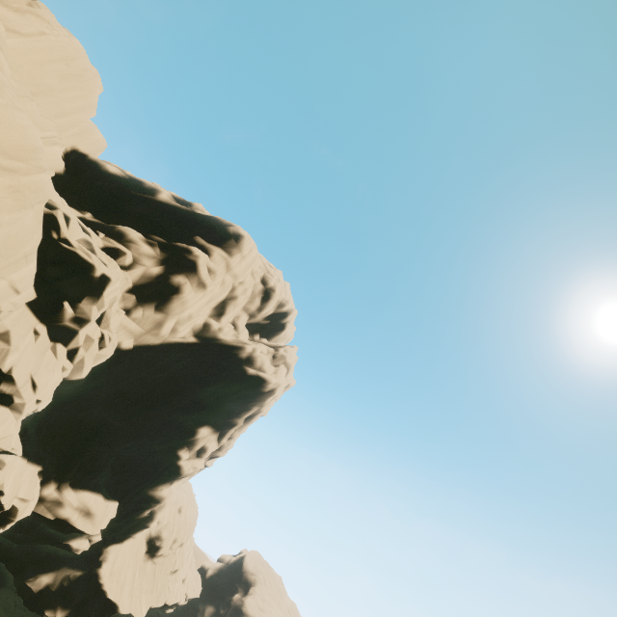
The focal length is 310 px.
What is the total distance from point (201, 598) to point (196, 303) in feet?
299

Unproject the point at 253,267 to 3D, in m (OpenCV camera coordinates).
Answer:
(-5.84, -4.32, 32.50)

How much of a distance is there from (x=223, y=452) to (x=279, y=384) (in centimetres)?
1268

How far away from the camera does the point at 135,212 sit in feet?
81.5

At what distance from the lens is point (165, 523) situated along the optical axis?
38438 millimetres

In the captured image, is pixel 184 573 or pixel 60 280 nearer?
pixel 60 280

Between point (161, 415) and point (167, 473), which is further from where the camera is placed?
point (167, 473)

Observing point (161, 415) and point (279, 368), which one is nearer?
point (161, 415)

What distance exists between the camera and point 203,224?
1090 inches

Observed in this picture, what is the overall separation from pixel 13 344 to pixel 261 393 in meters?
23.4

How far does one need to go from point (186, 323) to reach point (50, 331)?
10.5 m

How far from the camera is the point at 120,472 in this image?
2981cm

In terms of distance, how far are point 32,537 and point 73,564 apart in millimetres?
5977

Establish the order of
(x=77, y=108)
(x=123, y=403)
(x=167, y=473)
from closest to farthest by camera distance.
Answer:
1. (x=77, y=108)
2. (x=123, y=403)
3. (x=167, y=473)

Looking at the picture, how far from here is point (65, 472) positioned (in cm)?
2569

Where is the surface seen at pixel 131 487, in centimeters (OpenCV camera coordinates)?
(-1753, 1772, 3056)

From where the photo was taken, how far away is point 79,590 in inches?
1103

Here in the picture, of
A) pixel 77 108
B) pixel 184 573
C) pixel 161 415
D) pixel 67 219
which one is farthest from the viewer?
pixel 184 573

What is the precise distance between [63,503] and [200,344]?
53.3ft

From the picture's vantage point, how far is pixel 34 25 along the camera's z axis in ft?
53.8

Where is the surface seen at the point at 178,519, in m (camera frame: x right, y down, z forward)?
(-16.97, 27.57, 40.38)

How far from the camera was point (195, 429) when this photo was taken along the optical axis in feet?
105

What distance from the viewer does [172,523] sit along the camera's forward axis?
3903 cm
